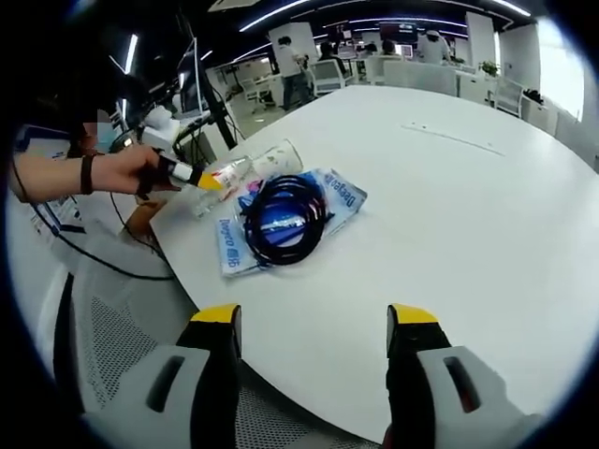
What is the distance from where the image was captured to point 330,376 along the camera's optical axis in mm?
137

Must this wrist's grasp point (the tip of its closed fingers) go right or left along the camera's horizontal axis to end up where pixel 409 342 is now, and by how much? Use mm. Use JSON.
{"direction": "right", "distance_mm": 32}

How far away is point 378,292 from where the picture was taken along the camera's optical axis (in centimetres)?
18.7

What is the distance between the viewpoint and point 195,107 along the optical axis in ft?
1.463

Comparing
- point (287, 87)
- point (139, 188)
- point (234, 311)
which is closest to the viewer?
point (234, 311)

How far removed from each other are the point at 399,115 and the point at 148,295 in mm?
735

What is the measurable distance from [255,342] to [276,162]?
0.275m

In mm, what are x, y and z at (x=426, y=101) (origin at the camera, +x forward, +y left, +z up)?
(590, -475, 471)

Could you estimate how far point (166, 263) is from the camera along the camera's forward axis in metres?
0.291

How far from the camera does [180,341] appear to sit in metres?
0.060

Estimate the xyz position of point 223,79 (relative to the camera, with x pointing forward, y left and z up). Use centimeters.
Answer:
(403.4, 229.2, 374.9)

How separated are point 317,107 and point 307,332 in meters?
0.766

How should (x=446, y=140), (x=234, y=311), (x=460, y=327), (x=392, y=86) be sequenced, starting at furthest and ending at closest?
(x=392, y=86)
(x=446, y=140)
(x=460, y=327)
(x=234, y=311)

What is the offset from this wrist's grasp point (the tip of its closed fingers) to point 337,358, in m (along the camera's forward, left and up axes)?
(0.021, -0.016, -0.075)

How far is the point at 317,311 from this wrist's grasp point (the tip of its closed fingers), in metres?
0.073

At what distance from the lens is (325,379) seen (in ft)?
0.448

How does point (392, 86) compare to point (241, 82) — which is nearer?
point (392, 86)

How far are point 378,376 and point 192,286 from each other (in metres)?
0.262

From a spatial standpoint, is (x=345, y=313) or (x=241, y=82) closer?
(x=345, y=313)

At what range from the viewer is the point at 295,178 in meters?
0.270

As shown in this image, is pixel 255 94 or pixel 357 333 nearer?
pixel 357 333

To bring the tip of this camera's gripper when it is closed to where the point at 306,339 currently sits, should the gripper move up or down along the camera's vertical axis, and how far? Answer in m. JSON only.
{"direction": "down", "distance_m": 0.063}

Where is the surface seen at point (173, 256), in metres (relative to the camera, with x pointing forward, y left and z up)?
(0.294, 0.242, -0.069)

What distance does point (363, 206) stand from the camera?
0.276 metres

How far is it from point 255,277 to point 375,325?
151mm

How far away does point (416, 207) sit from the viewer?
251mm

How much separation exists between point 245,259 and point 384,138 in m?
0.384
